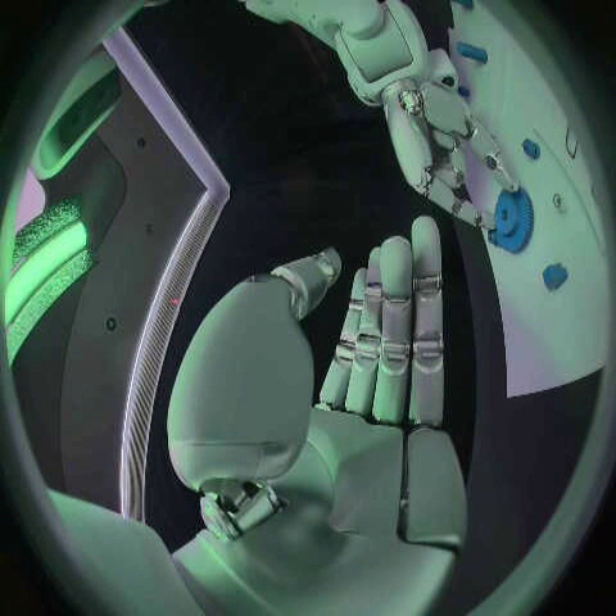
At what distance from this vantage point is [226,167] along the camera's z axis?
1.21m

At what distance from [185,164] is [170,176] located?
0.559 ft

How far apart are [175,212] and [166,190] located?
5.97 inches

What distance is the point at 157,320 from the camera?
0.84 m

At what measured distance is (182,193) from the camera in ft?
3.30

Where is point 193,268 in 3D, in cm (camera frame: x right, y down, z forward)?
(-82.0, -23.1, 104.7)

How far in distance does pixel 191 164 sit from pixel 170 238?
1.772 ft

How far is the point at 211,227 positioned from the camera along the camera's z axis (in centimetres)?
117.9

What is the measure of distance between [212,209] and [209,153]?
0.46 meters

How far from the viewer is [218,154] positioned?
1130 millimetres

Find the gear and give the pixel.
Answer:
(511, 217)

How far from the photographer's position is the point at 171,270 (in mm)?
948

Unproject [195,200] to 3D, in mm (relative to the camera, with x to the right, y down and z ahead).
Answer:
(-922, -702, 1119)

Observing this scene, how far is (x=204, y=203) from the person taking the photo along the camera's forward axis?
1.17 m

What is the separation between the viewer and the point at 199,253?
109.1 cm
